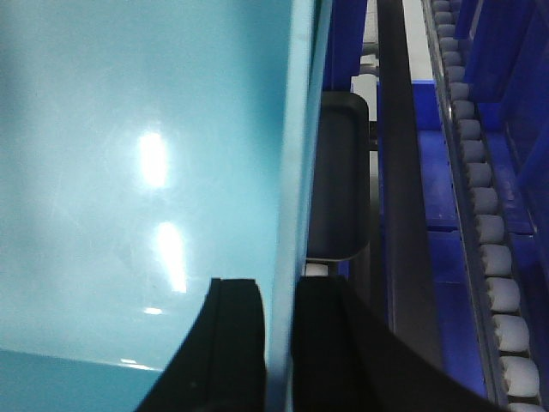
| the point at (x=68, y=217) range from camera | 20 cm |
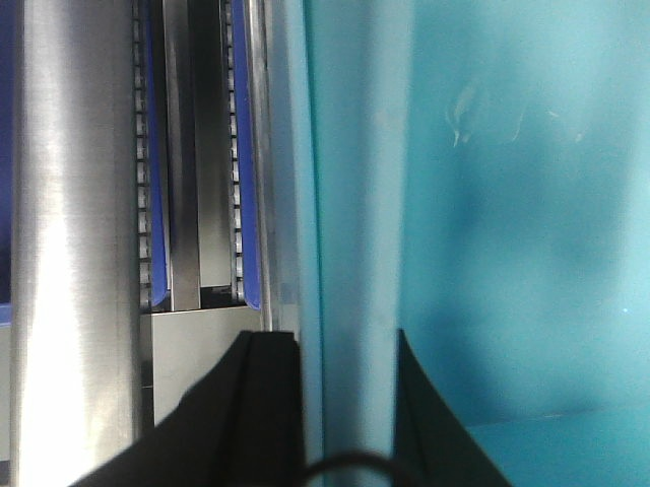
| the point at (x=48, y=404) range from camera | 19 cm |
